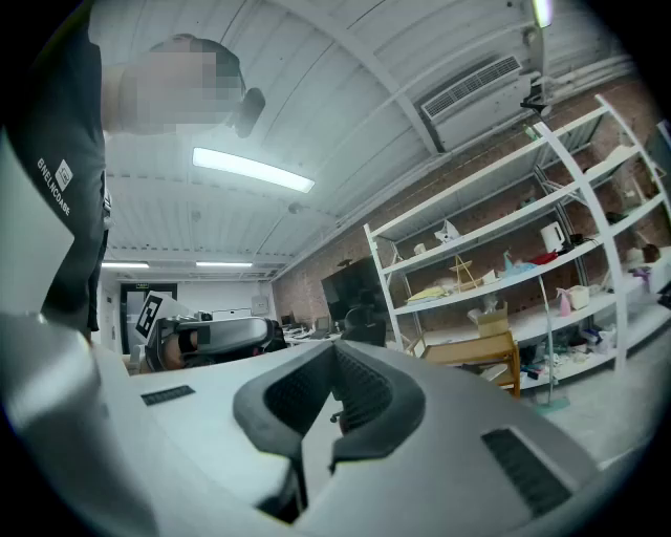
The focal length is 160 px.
(1) Depth of the spot at [334, 326] from the viewer? Use feet. Tell me briefly.
Solution: 7.8 feet.
(2) Depth of the spot at [287, 169] from the viewer? Use feet. Tell me briefly.
Solution: 5.6 feet.
(3) Depth of the spot at [221, 248] from the viewer? Use feet. Tell me briefly.
Solution: 9.4 feet.
(4) Depth of the spot at [404, 337] from the viewer? Use feet. Tell me briefly.
Solution: 4.7 feet.
(5) Depth of the spot at [284, 187] from the viewer? Use feet. Tell me briefly.
Solution: 6.4 feet.
(6) Depth of the spot at [254, 156] from the viewer? Use feet. Tell me briefly.
Solution: 4.6 feet.
